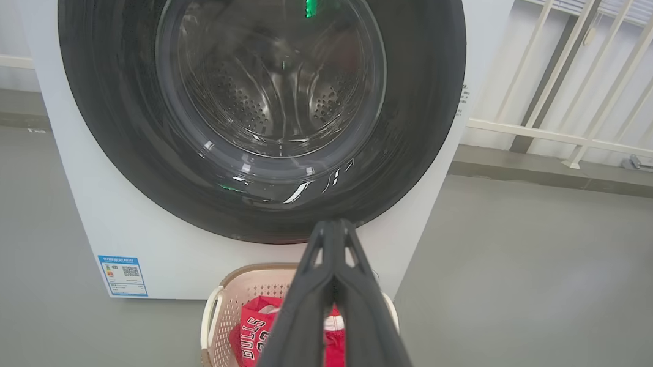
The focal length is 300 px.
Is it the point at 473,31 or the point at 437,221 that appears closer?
the point at 473,31

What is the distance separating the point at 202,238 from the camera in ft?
1.79

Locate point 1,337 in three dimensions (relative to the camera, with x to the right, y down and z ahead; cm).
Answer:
(-61.1, 28.8, 51.8)

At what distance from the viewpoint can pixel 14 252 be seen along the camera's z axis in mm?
697

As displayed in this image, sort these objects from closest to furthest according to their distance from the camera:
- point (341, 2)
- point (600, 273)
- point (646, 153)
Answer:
point (341, 2)
point (600, 273)
point (646, 153)

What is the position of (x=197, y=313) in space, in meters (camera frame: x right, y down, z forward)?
(-0.276, 0.281, 0.626)

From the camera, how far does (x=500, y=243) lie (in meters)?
1.05

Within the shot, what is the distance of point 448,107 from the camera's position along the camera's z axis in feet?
1.39

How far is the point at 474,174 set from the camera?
5.085 ft

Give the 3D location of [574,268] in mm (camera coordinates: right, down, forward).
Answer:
(866, 294, 980)

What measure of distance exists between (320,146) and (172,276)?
0.39 meters

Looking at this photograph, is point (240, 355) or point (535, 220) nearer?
point (240, 355)

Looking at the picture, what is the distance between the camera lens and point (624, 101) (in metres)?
1.63

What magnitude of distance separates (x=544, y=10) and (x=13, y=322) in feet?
6.71

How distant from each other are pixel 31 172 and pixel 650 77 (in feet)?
9.58

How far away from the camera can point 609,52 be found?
1503mm

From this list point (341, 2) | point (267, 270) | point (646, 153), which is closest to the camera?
point (341, 2)

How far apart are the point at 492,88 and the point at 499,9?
1.35 meters

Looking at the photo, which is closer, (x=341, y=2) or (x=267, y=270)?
(x=341, y=2)

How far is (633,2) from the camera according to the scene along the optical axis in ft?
4.49

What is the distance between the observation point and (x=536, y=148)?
183.7 centimetres

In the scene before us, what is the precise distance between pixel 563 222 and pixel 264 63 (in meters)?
1.44

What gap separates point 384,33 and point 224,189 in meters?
0.32
